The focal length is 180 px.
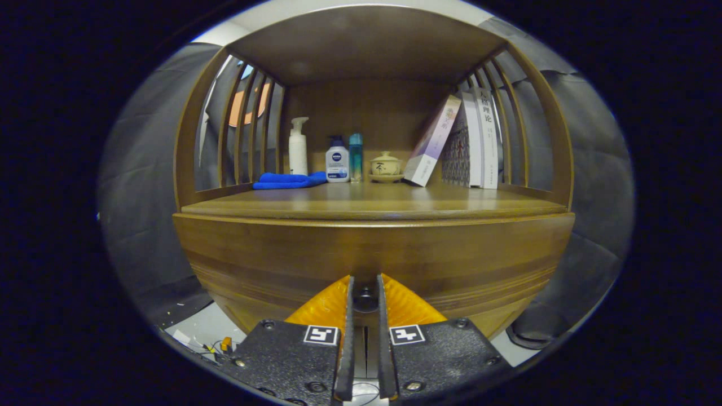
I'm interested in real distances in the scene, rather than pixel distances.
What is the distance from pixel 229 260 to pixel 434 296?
229 mm

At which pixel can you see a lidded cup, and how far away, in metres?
[386,165], 0.400 metres

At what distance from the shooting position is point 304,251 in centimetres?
14.5

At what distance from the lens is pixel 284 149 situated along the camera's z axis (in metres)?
0.471

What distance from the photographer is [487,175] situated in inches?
11.94

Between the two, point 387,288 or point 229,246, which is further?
point 229,246

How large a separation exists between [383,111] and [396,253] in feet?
1.496

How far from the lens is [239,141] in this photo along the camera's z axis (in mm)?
288

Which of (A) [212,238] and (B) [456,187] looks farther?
(B) [456,187]

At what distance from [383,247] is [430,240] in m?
0.039

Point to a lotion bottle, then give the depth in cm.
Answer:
[337, 160], 44.5 cm

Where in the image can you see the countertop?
(371, 206)

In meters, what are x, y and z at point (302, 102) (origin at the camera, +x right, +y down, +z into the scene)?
(-0.189, -0.354, 0.432)

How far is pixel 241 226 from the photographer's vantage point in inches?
5.59

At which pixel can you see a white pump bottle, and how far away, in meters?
(298, 148), 0.400 meters

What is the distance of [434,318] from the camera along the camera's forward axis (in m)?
0.079

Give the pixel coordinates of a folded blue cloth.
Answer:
(288, 180)

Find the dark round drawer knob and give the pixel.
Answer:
[365,299]

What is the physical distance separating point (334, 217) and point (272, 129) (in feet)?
1.483

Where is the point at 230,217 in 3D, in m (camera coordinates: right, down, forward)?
(-0.138, 0.014, 0.147)

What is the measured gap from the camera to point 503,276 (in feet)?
0.476

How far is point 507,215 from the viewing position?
0.445ft
